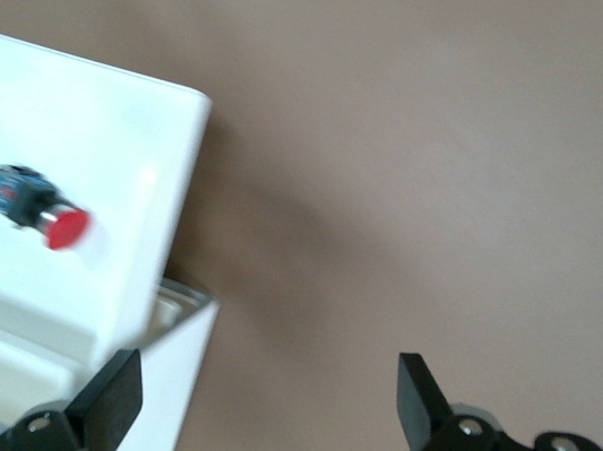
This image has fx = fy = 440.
Operator: How far does the arm still need to advance before the fingertips are even with the drawer at (74, 135) (centimetres)? No need to be exact. Answer in a sentence.
Robot: The axial distance from the jaws to the drawer at (74, 135) is 21 centimetres.
Operator: State the lateral offset of the drawer at (74, 135) with respect to the gripper tips. In centimetres, please. No need to be exact. Answer in a sentence.
Robot: Compared with the fingertips, the drawer at (74, 135) sits off to the side by 17 centimetres left.
